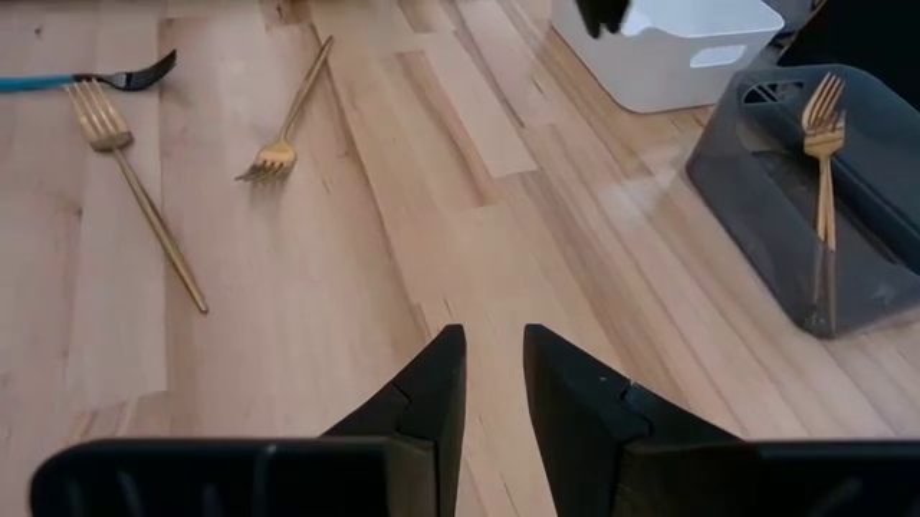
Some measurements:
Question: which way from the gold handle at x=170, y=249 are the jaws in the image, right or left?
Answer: right

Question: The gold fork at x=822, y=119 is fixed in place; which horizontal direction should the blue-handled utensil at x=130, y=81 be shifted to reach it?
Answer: right

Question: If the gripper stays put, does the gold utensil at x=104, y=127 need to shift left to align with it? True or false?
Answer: false

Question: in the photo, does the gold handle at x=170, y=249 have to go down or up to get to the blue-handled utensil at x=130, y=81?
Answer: up

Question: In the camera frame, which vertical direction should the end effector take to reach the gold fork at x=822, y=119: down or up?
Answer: up

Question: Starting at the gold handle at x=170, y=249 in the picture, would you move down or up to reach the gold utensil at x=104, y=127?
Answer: up

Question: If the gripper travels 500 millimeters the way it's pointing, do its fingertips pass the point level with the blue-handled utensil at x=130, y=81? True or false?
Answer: true

